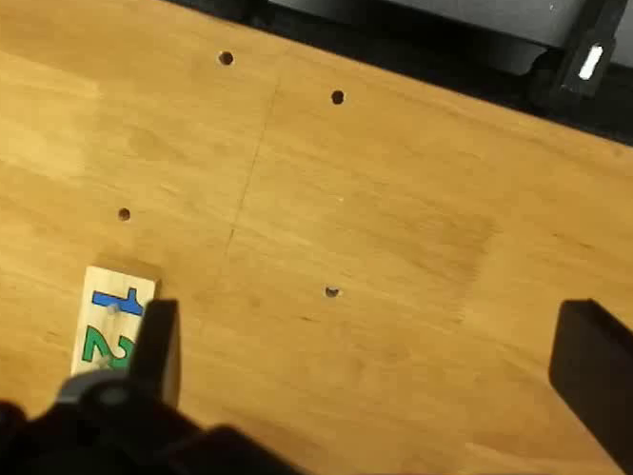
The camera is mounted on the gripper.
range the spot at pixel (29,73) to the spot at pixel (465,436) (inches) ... 16
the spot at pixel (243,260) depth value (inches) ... 19
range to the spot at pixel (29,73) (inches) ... 19
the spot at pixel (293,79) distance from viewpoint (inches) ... 18
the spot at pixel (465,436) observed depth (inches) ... 19
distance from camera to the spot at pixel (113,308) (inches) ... 19
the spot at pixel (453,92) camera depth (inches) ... 18
